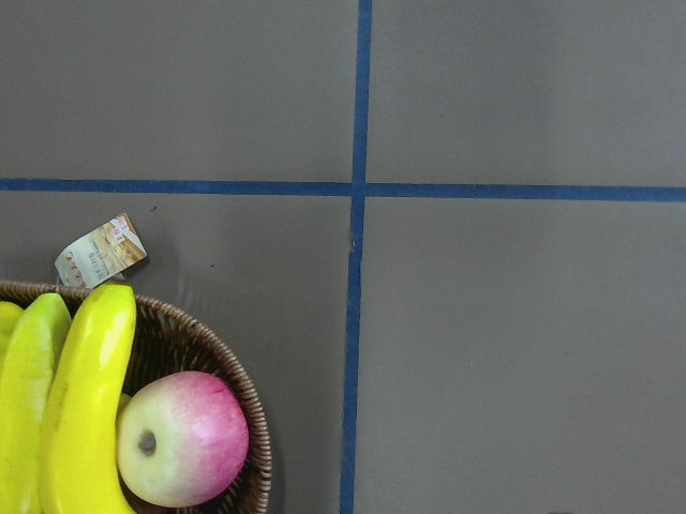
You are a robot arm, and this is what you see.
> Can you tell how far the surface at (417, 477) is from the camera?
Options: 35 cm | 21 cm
35 cm
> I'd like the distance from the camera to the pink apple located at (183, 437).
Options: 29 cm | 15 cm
29 cm
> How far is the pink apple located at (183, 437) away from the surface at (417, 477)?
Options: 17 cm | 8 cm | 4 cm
17 cm
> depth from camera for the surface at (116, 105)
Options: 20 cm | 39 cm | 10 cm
39 cm
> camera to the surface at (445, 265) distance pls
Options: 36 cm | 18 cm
36 cm
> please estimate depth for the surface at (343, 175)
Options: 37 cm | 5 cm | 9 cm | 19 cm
37 cm
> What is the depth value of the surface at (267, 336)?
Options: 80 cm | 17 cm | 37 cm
37 cm
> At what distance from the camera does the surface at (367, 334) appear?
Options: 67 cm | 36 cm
36 cm
